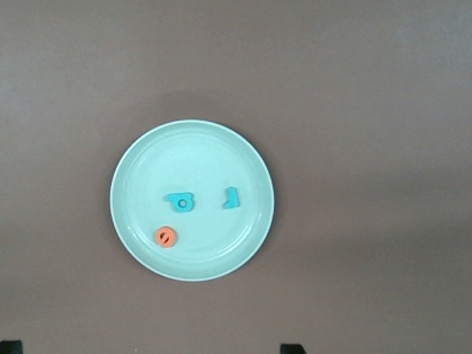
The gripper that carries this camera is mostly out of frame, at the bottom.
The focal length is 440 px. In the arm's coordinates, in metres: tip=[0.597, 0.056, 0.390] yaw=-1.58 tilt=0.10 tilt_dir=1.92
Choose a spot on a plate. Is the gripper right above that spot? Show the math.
Plate: pixel (189, 178)
Spot straight below the gripper: (201, 195)
Offset right in the picture ≈ -0.014 m
Offset up in the picture ≈ 0.022 m
Picture right, in the arm's axes = (cos(yaw), sin(yaw)) = (cos(-1.58), sin(-1.58)) = (-0.009, -1.000)
Picture up, in the arm's axes = (-sin(yaw), cos(yaw)) = (1.000, -0.009)
Move = offset right × picture right + offset up × picture up = -0.014 × (-0.009, -1.000) + 0.022 × (1.000, -0.009) = (0.022, 0.014) m
Target = tip + move = (0.597, 0.056) + (0.022, 0.014) = (0.619, 0.070) m
Length of the move = √(0.022² + 0.014²) = 0.026 m
Lined up (within 0.02 m)? 0.026 ≥ 0.02, so no
